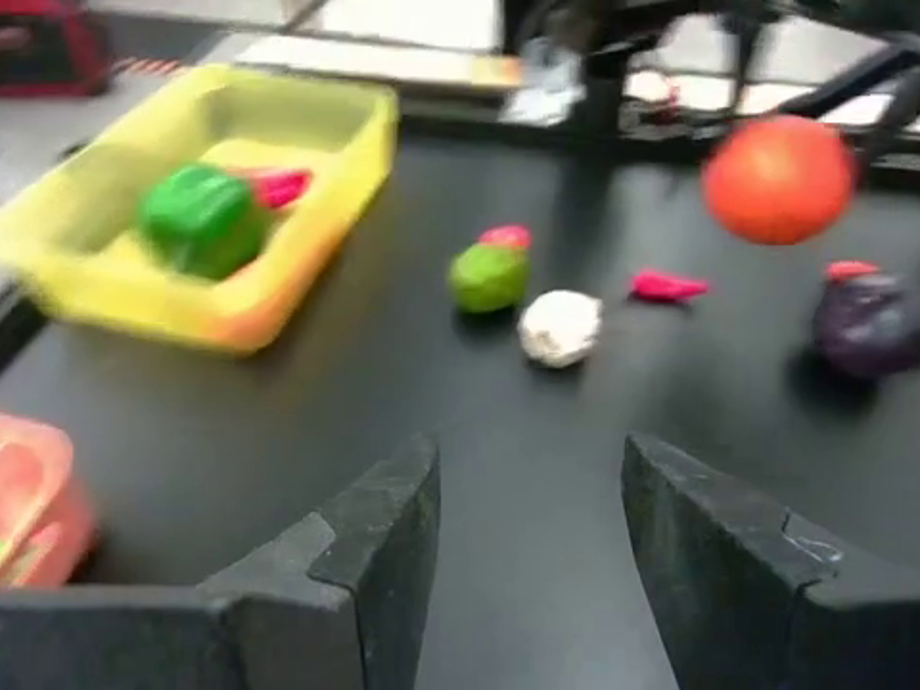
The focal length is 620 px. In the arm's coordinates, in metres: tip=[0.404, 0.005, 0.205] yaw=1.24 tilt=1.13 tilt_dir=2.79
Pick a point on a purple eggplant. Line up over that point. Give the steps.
Purple eggplant: pixel (882, 322)
Going straight down, the gripper lands: below the picture
Error right in the picture ≈ 0.232 m
Error up in the picture ≈ 0.201 m
Picture right, in the arm's axes = (cos(yaw), sin(yaw)) = (cos(1.24), sin(1.24)) = (0.325, 0.946)
Picture up, in the arm's axes = (-sin(yaw), cos(yaw)) = (-0.946, 0.325)
Move = error right * picture right + error up * picture up = 0.232 * (0.325, 0.946) + 0.201 * (-0.946, 0.325) = (-0.115, 0.285) m
Goal = tip + move = (0.404, 0.005) + (-0.115, 0.285) = (0.289, 0.290) m
Length of the move = sqrt((-0.115)^2 + 0.285^2) = 0.307 m
Lined up before moving (within 0.02 m)? 0.307 >= 0.02, so no
